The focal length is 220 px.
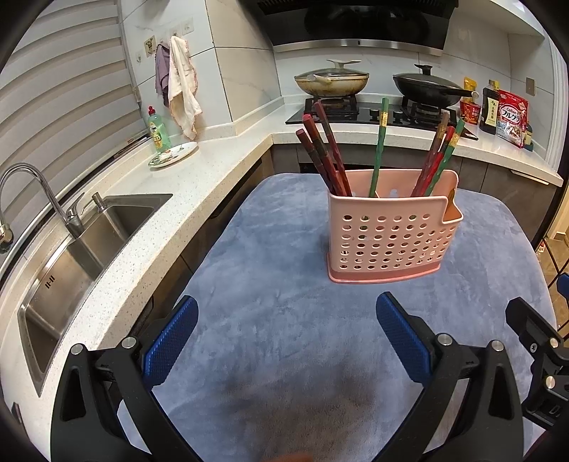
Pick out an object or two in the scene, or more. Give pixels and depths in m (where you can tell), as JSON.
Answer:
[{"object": "pink perforated utensil holder", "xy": [388, 238], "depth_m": 0.238}, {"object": "dish-soap bottle", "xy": [158, 130], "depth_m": 0.751}, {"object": "steel sink", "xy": [82, 245]}, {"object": "blue-grey plush mat", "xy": [285, 320], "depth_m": 0.272}]

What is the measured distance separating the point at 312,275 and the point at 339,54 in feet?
3.794

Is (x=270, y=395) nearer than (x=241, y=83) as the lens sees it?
Yes

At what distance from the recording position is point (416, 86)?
576mm

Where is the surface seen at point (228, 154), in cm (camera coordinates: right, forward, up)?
(-16.8, 60.3, 22.5)

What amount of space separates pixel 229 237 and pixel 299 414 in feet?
1.064

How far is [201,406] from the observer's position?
188mm

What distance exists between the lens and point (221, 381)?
0.706 ft

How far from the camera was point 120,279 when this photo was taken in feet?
0.934

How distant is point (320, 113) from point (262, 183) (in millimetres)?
356

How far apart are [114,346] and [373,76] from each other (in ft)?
4.588

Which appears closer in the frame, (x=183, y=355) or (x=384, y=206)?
(x=384, y=206)

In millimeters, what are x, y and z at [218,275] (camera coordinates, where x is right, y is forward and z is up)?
(-109, 343, -74)

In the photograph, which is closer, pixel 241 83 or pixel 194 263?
pixel 194 263

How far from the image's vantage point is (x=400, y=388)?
177 millimetres

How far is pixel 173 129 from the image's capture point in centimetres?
78.6

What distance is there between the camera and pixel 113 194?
594mm

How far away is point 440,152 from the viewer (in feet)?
0.669
